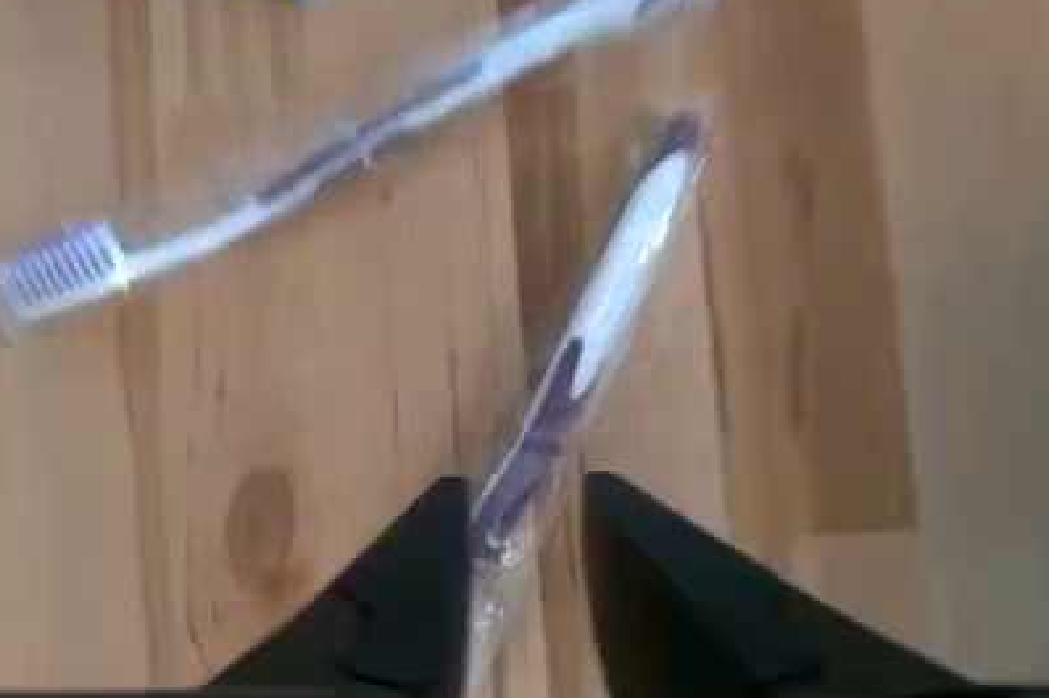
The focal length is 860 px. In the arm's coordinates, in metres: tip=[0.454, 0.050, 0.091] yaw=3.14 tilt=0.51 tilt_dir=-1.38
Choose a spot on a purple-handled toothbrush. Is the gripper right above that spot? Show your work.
Purple-handled toothbrush: at (612, 280)
Where the gripper would land: (544, 490)
Offset right in the image ~ 0.017 m
Offset up in the image ~ 0.049 m
Image right, in the arm's axes = (cos(yaw), sin(yaw)) = (cos(3.14), sin(3.14)) = (-1.000, 0.002)
Image up, in the arm's axes = (-sin(yaw), cos(yaw)) = (-0.002, -1.000)
Move = offset right * image right + offset up * image up = 0.017 * (-1.000, 0.002) + 0.049 * (-0.002, -1.000) = (-0.017, -0.049) m
Goal = tip + move = (0.454, 0.050) + (-0.017, -0.049) = (0.437, 0.001) m
Distance to move = sqrt((-0.017)**2 + (-0.049)**2) = 0.052 m
Lined up (within 0.02 m)? 0.052 >= 0.02, so no
